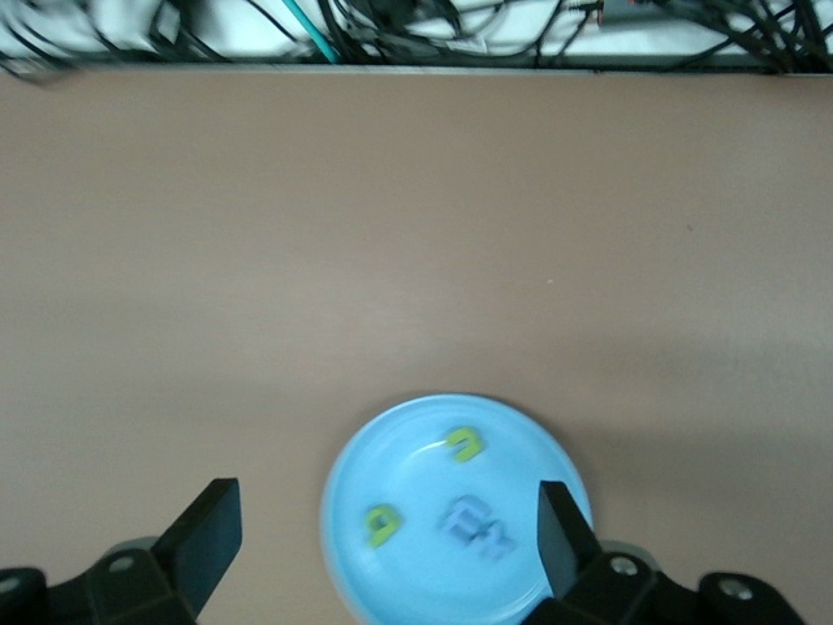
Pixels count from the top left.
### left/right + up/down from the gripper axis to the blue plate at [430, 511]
1.7 centimeters to the right, 10.9 centimeters down

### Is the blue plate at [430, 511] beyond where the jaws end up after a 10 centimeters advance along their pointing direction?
Yes

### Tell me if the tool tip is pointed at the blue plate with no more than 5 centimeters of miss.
No

